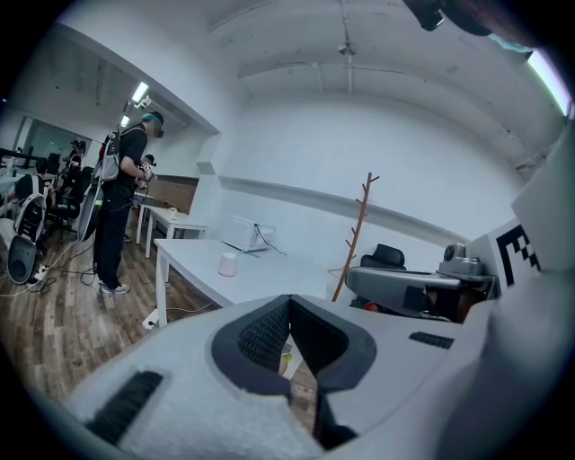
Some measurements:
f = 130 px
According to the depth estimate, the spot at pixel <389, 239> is 1.20 m from the camera.
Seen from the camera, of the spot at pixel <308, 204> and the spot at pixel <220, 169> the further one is the spot at pixel <220, 169>.
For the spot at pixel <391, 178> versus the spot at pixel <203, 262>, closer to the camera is the spot at pixel <203, 262>.
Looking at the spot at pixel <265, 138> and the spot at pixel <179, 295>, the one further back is the spot at pixel <265, 138>.
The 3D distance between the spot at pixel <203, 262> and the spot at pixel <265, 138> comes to 1.71 m.
